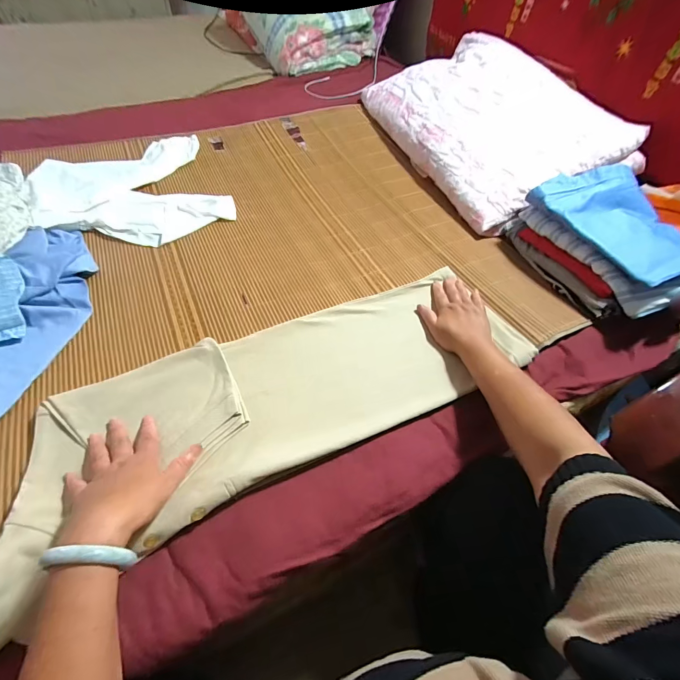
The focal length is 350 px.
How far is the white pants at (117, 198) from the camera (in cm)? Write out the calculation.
Endpoints: (44, 227), (228, 196)
True span ≈ 41.7 cm
Span in pixels = √((228 − 44)² + (227 − 196)²) = 187 px
Distance = focal length × true span / span in pixels = 350 × 41.7 / 187 = 78.0 cm
